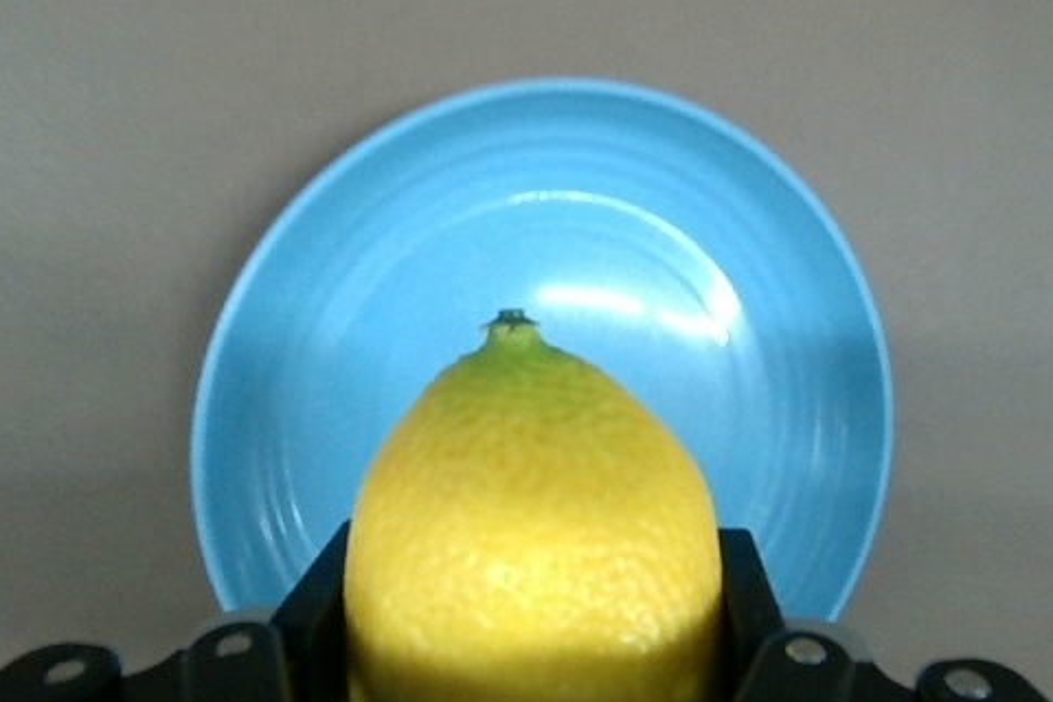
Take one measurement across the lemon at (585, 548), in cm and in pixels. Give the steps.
Actual size ≈ 5.5 cm
Edges: (349, 548), (716, 548)
Apparent size = 716 − 349 = 367 px
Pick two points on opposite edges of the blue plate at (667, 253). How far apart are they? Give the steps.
Actual size ≈ 18.9 cm
Edges: (211, 341), (884, 351)
Apparent size = √((884 − 211)² + (351 − 341)²) = 673 px
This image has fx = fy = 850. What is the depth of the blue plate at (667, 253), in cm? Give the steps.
Distance from the camera = focal length × actual size / apparent size = 850 × 18.9 / 673 = 23.9 cm
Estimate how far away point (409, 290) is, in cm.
23.6
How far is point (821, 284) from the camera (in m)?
0.261
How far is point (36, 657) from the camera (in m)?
0.104
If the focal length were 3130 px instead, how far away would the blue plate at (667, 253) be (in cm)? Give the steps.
Distance from the camera = focal length × actual size / apparent size = 3130 × 18.9 / 673 = 87.9 cm
